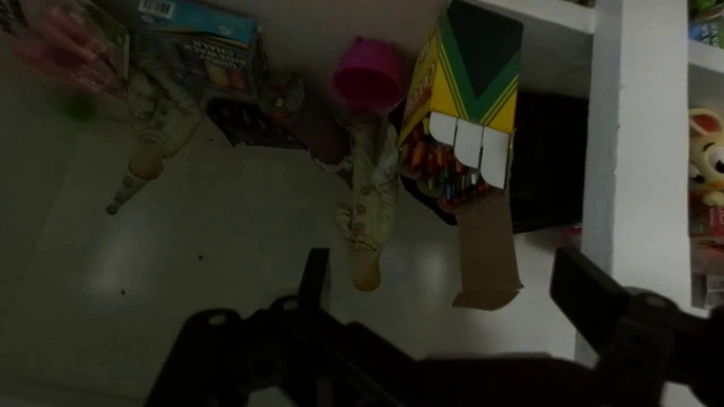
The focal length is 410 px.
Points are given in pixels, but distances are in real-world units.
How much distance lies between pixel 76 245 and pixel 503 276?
56.9 cm

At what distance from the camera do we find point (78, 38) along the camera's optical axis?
340 mm

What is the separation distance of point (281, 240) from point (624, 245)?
46.7cm

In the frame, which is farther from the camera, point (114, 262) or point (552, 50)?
point (114, 262)

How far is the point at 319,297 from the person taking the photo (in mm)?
126

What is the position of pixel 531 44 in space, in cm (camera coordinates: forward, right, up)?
(30.3, 12.2, 11.8)

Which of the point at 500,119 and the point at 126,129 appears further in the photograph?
the point at 126,129

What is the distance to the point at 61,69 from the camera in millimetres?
395

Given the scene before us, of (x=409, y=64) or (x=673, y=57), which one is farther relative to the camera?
(x=409, y=64)

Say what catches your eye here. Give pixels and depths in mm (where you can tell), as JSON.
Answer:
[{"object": "crayon box", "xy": [469, 107], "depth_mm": 256}, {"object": "crayons", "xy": [446, 169], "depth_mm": 279}, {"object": "chalk box", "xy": [206, 53], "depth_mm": 343}, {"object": "pink cup", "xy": [368, 76]}, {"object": "doll", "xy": [368, 210], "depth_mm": 404}, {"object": "divider", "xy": [645, 169], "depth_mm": 228}]

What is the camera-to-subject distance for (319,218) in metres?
0.62

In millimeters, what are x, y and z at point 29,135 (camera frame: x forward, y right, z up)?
(506, -410, 87)

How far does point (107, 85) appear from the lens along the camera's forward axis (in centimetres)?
42.7

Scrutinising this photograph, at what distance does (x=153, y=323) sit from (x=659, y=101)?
600 millimetres

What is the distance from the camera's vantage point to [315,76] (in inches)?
15.44

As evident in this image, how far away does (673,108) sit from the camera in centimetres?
24.0

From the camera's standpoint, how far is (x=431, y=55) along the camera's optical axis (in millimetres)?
273

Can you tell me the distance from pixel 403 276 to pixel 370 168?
0.26m
